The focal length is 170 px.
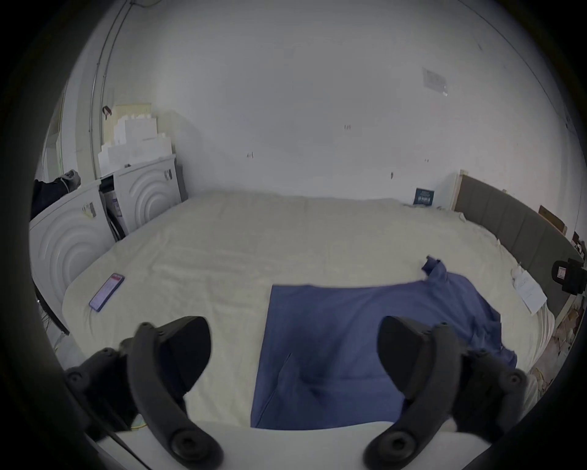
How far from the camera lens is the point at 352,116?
891 mm

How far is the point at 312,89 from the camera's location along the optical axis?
2.740 feet

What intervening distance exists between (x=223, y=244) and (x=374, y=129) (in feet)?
3.618

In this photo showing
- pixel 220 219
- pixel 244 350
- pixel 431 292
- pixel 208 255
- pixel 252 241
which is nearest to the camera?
pixel 244 350

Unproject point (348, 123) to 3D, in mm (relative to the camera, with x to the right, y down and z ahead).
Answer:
(342, -710, 920)

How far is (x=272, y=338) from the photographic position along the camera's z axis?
0.301 m

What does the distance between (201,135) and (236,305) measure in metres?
1.277

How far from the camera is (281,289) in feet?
1.352

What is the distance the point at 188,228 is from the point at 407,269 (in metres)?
0.863

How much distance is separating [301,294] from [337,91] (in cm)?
115.6

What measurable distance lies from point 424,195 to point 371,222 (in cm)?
73.9

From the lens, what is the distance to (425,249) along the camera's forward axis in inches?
21.51

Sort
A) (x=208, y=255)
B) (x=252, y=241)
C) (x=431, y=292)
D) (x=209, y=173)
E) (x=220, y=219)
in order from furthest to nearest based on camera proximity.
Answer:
(x=209, y=173) → (x=220, y=219) → (x=252, y=241) → (x=208, y=255) → (x=431, y=292)

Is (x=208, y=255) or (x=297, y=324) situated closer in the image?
(x=297, y=324)

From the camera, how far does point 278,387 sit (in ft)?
0.707

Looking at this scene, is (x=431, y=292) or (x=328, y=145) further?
(x=328, y=145)

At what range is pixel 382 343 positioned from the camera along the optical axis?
3.26 inches

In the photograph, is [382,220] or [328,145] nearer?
[382,220]

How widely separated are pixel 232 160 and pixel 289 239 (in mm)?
872

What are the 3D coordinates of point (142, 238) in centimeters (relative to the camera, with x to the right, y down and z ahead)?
(-69.2, 1.3, 59.4)

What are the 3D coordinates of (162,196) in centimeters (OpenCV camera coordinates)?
(-92.3, -27.4, 97.2)

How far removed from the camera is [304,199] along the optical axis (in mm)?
1026

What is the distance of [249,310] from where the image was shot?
0.359 m
